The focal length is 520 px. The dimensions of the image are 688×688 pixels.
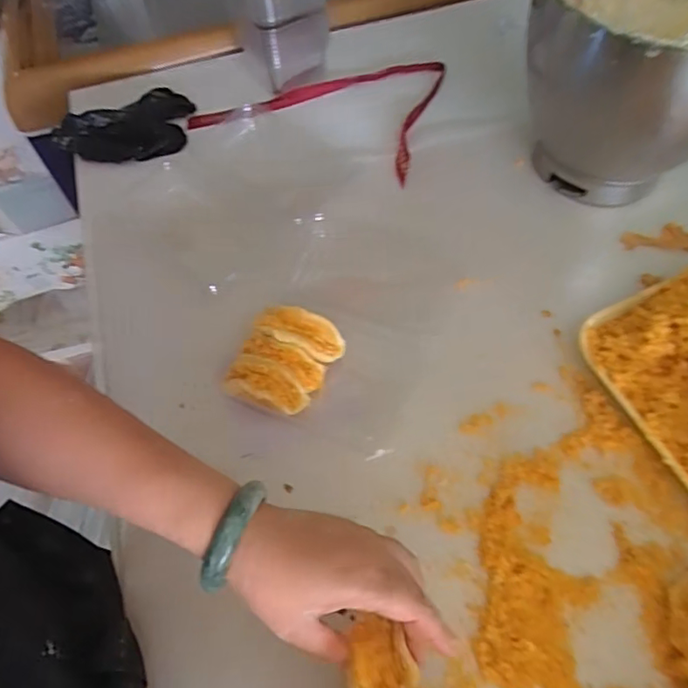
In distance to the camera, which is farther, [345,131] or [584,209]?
[345,131]

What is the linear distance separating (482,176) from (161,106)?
1.413ft

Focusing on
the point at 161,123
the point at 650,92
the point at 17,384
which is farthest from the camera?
the point at 161,123

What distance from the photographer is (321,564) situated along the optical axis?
0.311 meters

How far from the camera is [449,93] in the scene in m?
0.743

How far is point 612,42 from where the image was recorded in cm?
45.1

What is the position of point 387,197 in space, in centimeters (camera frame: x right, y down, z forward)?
(5.2, -17.5, 62.7)

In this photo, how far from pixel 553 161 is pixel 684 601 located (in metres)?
0.462

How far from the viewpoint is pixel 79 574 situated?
36.7 centimetres

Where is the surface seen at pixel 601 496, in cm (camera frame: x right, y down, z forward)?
(21.6, 12.8, 44.0)

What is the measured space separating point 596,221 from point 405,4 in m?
0.524

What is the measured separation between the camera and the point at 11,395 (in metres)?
0.313

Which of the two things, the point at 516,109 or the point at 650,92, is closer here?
the point at 650,92

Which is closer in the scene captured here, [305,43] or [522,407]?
[522,407]

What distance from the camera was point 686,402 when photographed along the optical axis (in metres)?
0.454

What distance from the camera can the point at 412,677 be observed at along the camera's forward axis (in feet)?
1.069

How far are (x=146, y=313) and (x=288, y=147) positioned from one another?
0.905 feet

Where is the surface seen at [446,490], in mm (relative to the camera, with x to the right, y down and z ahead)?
(88, 126, 451)

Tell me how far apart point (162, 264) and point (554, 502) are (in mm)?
454

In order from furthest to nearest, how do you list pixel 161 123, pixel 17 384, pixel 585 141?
pixel 161 123 → pixel 585 141 → pixel 17 384

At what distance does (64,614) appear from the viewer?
320mm

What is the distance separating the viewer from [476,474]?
45.5cm

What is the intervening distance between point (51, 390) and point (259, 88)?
61.0 centimetres
